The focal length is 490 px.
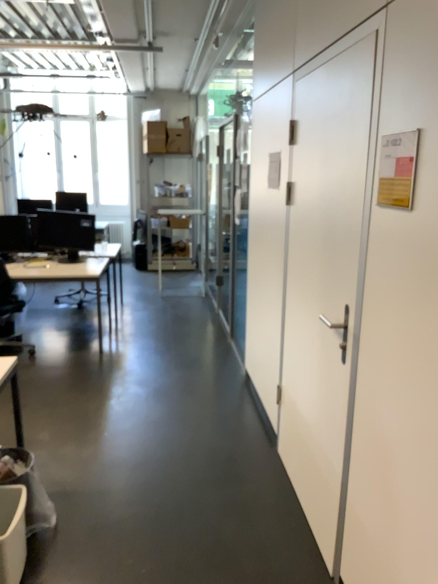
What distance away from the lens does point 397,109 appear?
4.60 feet

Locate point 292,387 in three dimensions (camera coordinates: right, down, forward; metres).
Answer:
(0.39, 0.53, 2.57)

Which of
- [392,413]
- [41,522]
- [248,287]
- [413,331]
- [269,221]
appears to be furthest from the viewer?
[248,287]

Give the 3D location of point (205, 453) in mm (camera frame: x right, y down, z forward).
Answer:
(-74, 971, 2840)

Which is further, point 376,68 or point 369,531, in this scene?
point 369,531

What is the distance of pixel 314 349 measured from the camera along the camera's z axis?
86.4 inches

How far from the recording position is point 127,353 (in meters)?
4.36

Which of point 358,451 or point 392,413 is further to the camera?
point 358,451

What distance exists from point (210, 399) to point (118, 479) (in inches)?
42.1

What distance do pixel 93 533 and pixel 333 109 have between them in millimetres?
2081

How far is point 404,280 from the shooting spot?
4.52 ft

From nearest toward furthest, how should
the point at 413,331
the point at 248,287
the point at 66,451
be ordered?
the point at 413,331 < the point at 66,451 < the point at 248,287

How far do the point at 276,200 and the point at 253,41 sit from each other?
1.26 metres

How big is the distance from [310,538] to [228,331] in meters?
2.71

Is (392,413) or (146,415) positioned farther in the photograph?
(146,415)

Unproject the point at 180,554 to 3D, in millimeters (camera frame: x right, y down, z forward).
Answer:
(-162, 1152, 2111)

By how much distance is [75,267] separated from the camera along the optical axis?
449 centimetres

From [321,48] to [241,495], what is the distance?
211 cm

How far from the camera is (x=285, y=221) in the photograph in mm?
2592

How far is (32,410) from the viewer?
10.8 feet

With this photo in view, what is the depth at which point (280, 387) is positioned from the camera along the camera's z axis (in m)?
2.77

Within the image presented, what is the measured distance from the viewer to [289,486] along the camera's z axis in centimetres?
254

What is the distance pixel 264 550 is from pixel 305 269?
1.26 metres
